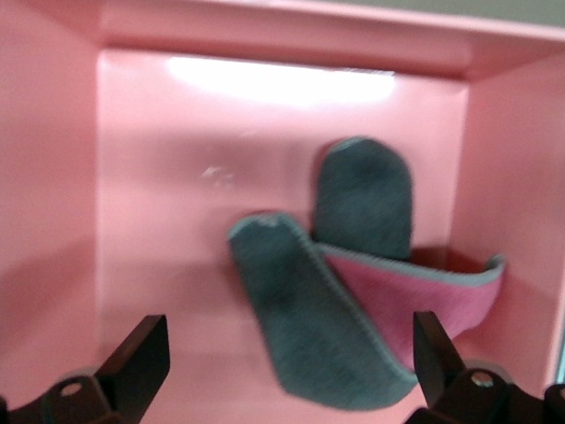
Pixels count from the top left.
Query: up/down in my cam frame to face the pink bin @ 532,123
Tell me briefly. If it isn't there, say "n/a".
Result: Camera frame says up.
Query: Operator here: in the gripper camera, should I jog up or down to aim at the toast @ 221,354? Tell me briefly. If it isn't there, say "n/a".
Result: n/a
